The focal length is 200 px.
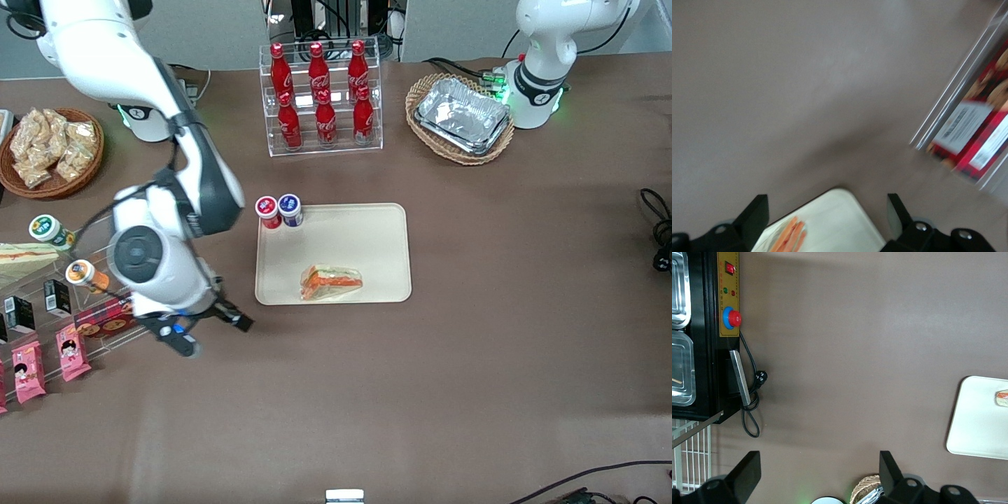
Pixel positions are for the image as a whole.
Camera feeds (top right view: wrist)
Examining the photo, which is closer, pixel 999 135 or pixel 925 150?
pixel 999 135

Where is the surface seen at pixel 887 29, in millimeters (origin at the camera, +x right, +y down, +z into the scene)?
(72, -158, 326)

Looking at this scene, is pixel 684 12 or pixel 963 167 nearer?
pixel 963 167

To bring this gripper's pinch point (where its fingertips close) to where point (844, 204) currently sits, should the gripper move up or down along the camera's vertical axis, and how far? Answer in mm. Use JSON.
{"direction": "down", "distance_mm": 91}

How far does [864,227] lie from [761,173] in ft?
0.71

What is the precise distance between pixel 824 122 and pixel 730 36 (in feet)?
0.69

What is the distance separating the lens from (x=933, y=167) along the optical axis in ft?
1.20

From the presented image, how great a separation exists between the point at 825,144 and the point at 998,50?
0.31 meters

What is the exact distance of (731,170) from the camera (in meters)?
0.37

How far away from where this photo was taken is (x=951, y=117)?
1.031ft

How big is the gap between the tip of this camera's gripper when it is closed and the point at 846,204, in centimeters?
23.9

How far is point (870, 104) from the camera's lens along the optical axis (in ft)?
1.14

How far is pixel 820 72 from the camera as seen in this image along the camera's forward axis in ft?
1.11

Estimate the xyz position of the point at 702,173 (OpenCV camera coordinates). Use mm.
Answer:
(-256, 86, 368)

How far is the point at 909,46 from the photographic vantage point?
1.084 ft

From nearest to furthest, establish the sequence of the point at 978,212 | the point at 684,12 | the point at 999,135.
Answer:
1. the point at 999,135
2. the point at 684,12
3. the point at 978,212

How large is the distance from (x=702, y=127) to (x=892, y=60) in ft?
1.15

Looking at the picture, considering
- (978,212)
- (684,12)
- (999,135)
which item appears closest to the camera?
(999,135)

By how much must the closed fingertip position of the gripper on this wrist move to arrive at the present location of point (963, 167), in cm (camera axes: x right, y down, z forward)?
(16.0, -0.3, 9.4)

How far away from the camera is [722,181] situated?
0.37 meters

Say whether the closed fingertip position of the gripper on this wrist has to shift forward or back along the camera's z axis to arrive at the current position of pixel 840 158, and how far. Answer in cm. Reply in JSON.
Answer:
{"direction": "forward", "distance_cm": 20.8}

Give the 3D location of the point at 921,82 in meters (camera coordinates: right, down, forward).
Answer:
(0.134, -0.075, 0.340)

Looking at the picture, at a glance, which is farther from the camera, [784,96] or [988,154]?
[784,96]

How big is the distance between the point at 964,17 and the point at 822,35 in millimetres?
229

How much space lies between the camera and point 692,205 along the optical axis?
14.90 inches

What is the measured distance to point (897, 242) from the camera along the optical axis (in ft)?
0.26

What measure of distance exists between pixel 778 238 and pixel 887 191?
0.22 meters
